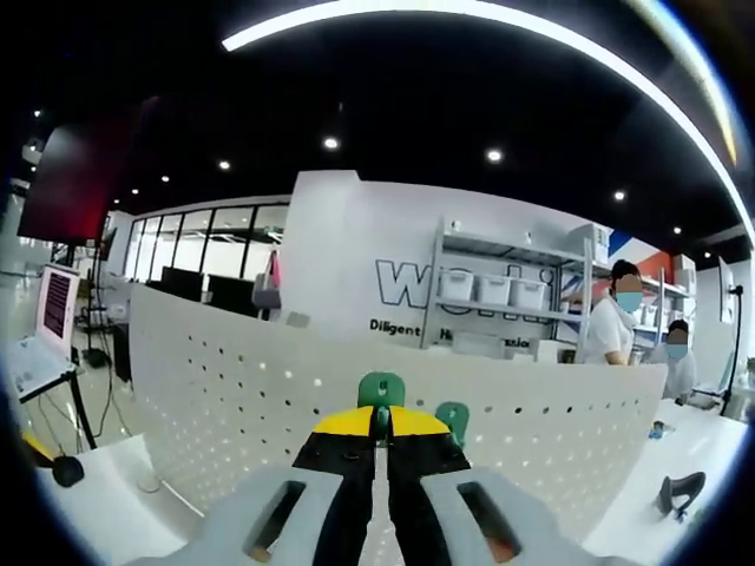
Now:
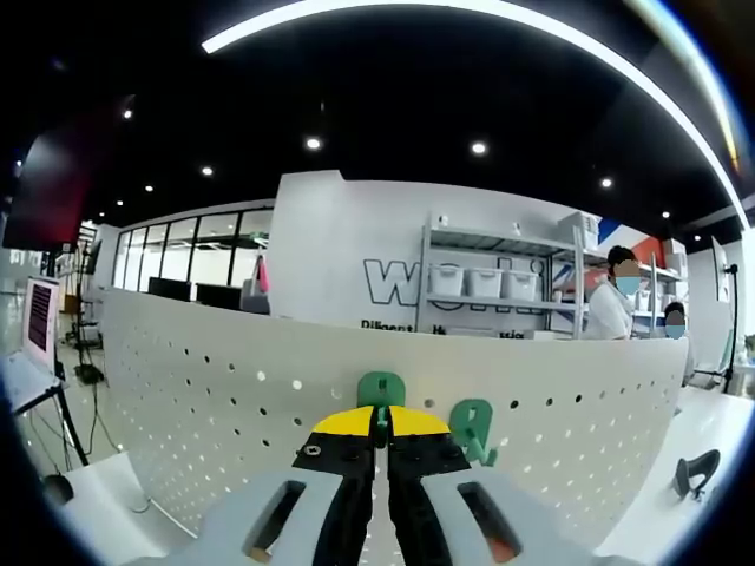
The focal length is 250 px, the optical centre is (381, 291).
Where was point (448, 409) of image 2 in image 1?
[434, 409]
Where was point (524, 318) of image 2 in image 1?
[530, 327]
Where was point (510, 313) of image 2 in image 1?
[517, 320]
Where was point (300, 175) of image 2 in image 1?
[316, 173]
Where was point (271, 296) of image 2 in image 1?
[283, 291]
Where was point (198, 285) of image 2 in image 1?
[211, 276]
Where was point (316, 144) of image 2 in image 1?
[334, 144]
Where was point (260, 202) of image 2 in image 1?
[275, 197]
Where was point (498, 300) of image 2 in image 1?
[506, 307]
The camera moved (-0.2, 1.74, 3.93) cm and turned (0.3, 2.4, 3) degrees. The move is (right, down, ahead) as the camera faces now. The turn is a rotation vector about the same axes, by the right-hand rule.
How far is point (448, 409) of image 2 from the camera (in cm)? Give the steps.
Match in image 1: (434, 409)
Lens distortion: too large to triangulate
Estimated depth ≈ 12.4 cm
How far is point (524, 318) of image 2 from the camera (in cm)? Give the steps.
Match in image 1: (530, 327)
Lens distortion: too large to triangulate
Estimated depth ≈ 237.6 cm
